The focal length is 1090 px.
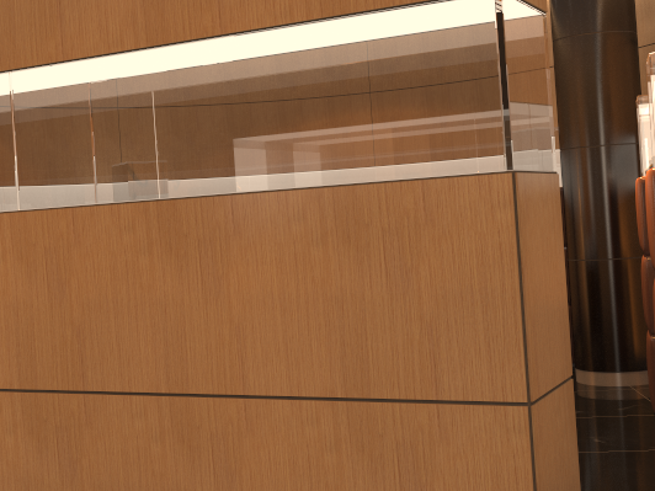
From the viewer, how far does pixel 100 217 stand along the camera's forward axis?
9.63ft

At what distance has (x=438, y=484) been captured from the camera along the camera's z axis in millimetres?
2567

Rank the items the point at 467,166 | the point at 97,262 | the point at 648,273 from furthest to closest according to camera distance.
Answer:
the point at 648,273 > the point at 97,262 > the point at 467,166

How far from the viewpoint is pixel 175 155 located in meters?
2.83

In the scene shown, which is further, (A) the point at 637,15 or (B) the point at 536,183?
(A) the point at 637,15

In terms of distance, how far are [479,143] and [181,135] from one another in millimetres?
792

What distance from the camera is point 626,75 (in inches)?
324

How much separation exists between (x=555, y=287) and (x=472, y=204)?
1.23 feet

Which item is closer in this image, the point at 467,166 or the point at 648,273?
the point at 467,166

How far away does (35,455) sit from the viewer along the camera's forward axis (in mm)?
3069

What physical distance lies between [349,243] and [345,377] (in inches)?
12.7

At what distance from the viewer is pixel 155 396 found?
2886 millimetres

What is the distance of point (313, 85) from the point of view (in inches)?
104

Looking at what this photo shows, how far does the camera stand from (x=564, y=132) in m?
8.42

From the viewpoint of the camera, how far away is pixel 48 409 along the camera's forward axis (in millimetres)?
3040

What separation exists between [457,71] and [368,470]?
96cm

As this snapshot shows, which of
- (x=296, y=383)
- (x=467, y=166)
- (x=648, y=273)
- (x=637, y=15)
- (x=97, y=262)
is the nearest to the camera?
(x=467, y=166)

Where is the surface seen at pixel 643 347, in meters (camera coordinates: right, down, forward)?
(2.30, 0.74, 8.28)

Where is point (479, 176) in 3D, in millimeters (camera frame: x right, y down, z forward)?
(339, -156, 2490)

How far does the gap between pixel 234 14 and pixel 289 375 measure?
0.92 m

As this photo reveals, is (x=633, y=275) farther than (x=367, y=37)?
Yes

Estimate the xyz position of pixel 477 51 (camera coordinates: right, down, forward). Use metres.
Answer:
(0.33, -0.44, 2.48)

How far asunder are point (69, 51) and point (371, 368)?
1206 millimetres
